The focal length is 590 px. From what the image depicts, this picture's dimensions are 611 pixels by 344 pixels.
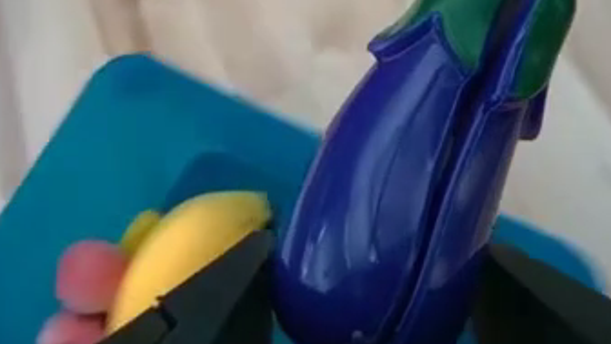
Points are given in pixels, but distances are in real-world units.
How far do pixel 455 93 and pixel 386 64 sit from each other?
15 mm

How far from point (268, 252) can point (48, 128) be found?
0.897 feet

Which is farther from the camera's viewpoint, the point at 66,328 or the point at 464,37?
the point at 66,328

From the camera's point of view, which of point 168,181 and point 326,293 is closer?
point 326,293

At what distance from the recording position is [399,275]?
0.333 ft

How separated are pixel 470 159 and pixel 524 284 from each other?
0.089 ft

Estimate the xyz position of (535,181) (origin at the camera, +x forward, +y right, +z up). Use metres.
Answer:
(0.242, 0.095, -0.004)

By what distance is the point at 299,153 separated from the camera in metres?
0.246

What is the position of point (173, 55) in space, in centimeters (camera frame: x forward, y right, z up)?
(32.2, -7.2, 6.4)

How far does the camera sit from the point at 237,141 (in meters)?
0.261

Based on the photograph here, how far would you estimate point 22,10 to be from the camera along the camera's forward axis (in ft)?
1.221

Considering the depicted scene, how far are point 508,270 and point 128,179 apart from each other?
210 millimetres

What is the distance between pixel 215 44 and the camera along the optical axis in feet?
1.040

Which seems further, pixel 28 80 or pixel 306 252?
pixel 28 80

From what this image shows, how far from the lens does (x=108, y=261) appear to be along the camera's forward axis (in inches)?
9.20

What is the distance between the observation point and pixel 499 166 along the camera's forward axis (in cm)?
10.4

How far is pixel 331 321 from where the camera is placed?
104 mm

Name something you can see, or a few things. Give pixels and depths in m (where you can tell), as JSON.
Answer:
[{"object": "tupperware", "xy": [75, 202]}, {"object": "yellow banana", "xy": [184, 250]}, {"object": "purple eggplant", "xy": [411, 202], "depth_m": 0.103}, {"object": "pink berry", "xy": [84, 275], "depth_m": 0.230}]
